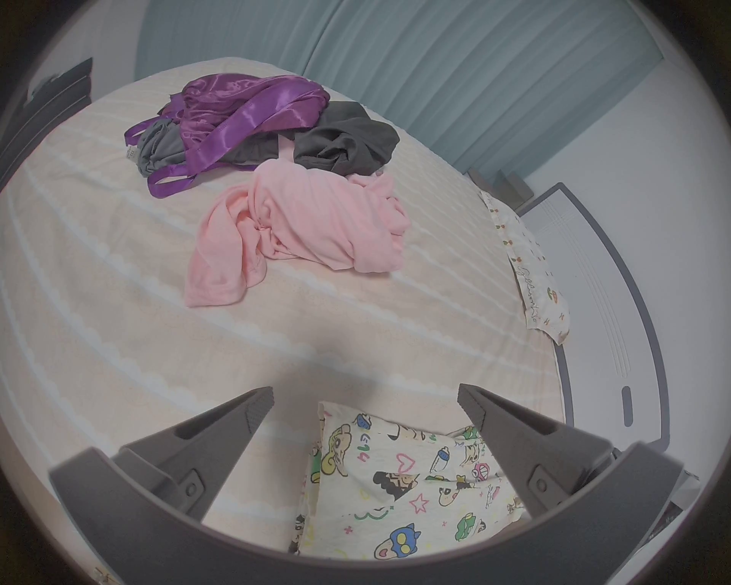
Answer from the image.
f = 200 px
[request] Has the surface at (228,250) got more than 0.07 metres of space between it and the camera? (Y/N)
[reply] Y.
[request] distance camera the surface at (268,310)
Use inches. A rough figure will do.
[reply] 7
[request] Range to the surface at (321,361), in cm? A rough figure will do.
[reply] 19
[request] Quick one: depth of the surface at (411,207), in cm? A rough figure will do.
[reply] 42
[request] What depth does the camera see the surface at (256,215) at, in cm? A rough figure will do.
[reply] 18
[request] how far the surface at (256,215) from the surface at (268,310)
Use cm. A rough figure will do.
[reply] 10
